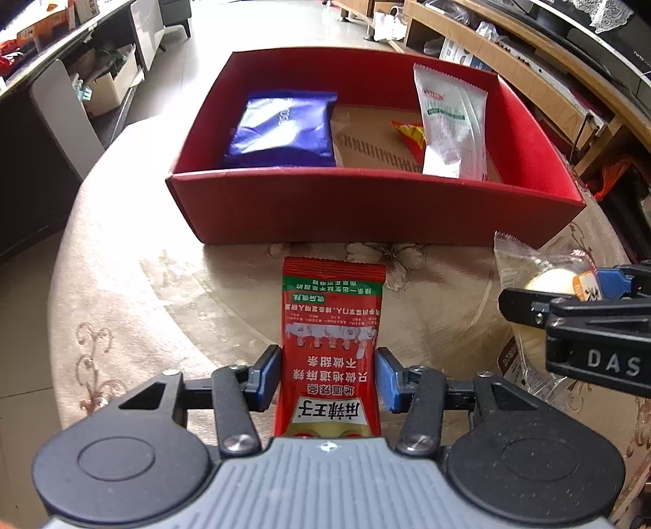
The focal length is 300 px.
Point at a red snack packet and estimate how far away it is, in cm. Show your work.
Position in the image: (332, 326)
Edge pixels: (281, 346), (374, 351)
Apparent size = √((374 − 281)² + (351 − 346)²) = 93 px
Actual size ≈ 4.5 cm
Distance = focal length × actual size / apparent size = 300 × 4.5 / 93 = 14.5 cm
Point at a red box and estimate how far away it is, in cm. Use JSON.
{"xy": [366, 208], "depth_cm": 17.0}
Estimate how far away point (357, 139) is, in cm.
25.0
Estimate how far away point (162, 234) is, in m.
0.20
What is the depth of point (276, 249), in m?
0.20
